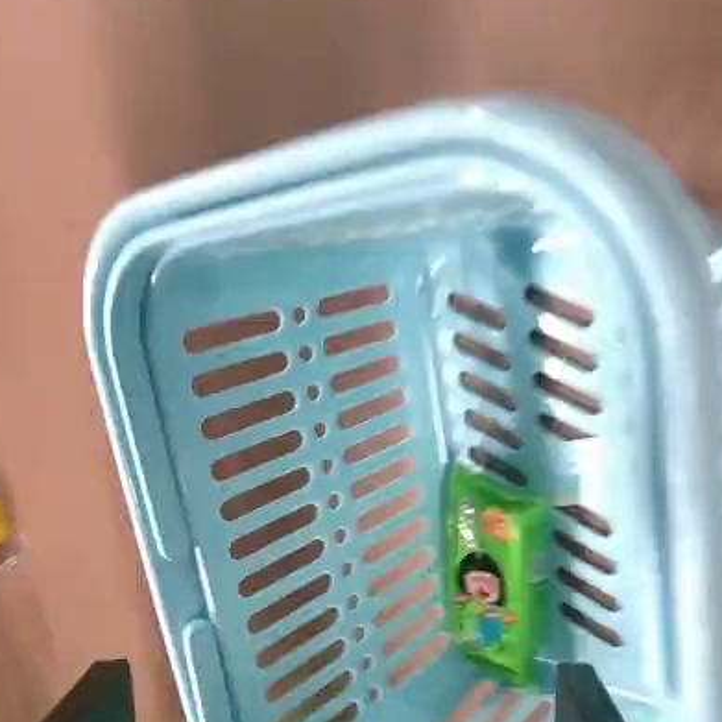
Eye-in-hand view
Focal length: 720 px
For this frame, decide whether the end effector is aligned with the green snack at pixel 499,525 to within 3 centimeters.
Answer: No
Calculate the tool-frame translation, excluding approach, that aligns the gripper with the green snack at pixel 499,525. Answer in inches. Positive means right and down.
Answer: (2.6, 1.0)
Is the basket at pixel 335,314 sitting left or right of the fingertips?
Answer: left
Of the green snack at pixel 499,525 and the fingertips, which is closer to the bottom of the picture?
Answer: The fingertips
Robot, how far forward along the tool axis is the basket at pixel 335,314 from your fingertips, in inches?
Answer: 8.2
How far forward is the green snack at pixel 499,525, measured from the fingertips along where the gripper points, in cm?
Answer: 21.4
